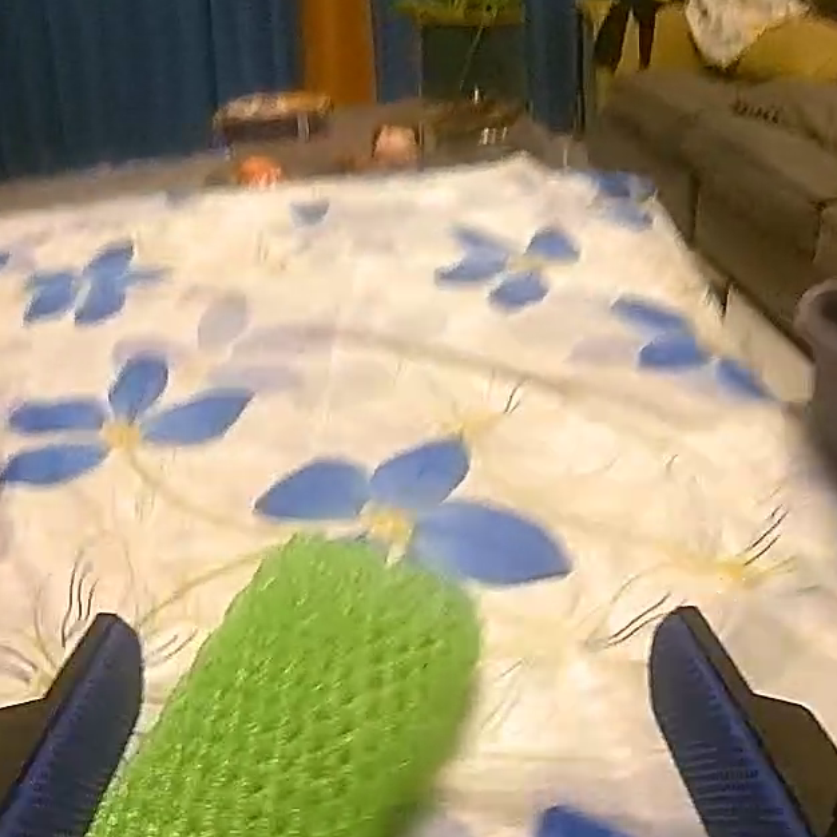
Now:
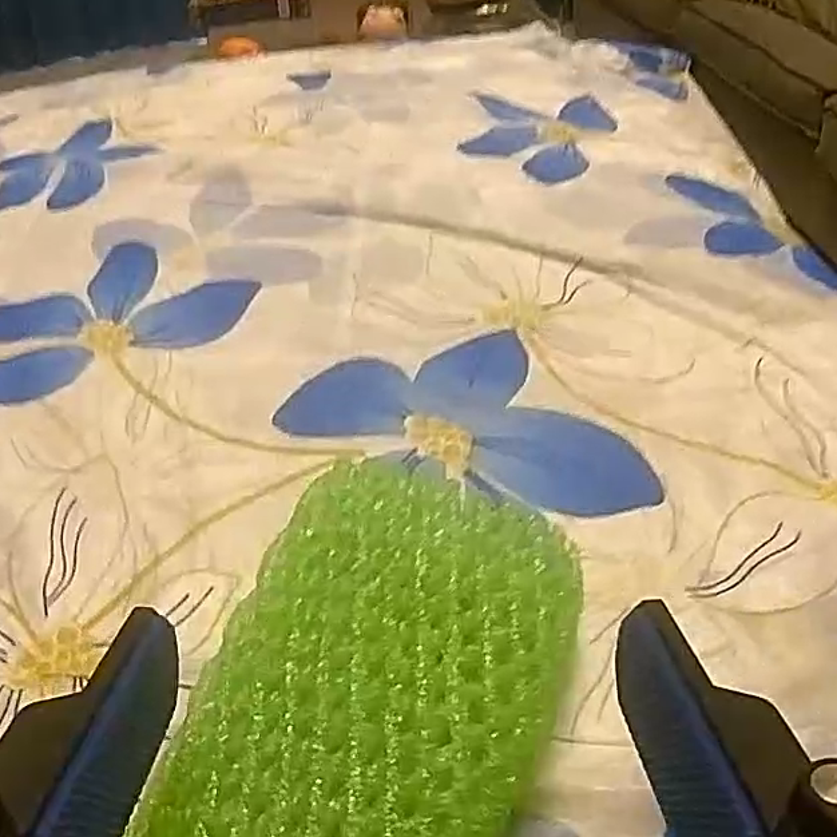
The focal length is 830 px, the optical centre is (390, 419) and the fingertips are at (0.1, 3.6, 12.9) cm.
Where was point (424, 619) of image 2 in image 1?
[343, 645]
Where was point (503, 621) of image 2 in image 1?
[405, 648]
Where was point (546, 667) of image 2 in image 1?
[436, 686]
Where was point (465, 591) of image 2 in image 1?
[379, 625]
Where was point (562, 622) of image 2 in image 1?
[456, 655]
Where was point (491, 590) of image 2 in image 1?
[399, 625]
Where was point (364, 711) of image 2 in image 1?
[289, 706]
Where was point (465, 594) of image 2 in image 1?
[378, 627]
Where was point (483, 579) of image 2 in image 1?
[394, 617]
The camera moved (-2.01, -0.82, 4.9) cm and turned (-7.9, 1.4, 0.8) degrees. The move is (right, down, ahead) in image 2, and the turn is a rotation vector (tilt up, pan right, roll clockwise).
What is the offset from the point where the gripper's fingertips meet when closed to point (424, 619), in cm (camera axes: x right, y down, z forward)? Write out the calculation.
Same point in image 1: (343, 645)
Lens distortion: small
With the camera's turn undone = (343, 645) rotated by (7.9, -1.4, -0.8) degrees = (326, 527)
Parallax in x = 326 - 424 = -98 px
Pixels from centre = 326 - 390 = -64 px
Depth = (focal length · move right - pixels from centre · move ahead) / parallax = (830 · (-2.01) - (-64) · 4.9) / (-98) = (-1668.3 - (-313.6)) / (-98) = -1354.7 / (-98) = 13.8 cm
Right of the camera = (x - centre x) · depth / focal length = (424 - 390) · 13.8 / 830 = 0.6 cm
Down from the camera = (y - centre y) · depth / focal length = (619 - 419) · 13.8 / 830 = 3.3 cm
Offset = (right, down, depth) - fingertips = (0.6, 3.3, 13.8) - (0.1, 3.6, 12.9) = (0.5, -0.3, 0.9) cm
Between the fingers? maybe
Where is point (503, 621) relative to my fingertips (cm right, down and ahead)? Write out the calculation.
Same point in image 1: (405, 648)
Lens distortion: small
With the camera's turn undone = (405, 648) rotated by (7.9, -1.4, -0.8) degrees = (387, 529)
Parallax in x = 387 - 503 = -116 px
Pixels from centre = 387 - 390 = -3 px
Depth = (focal length · move right - pixels from centre · move ahead) / parallax = (830 · (-2.01) - (-3) · 4.9) / (-116) = (-1668.3 - (-14.7)) / (-116) = -1653.6 / (-116) = 14.3 cm
Right of the camera = (x - centre x) · depth / focal length = (503 - 390) · 14.3 / 830 = 1.9 cm
Down from the camera = (y - centre y) · depth / focal length = (621 - 419) · 14.3 / 830 = 3.5 cm
Offset = (right, down, depth) - fingertips = (1.9, 3.5, 14.3) - (0.1, 3.6, 12.9) = (1.8, -0.1, 1.4) cm
Between the fingers? maybe
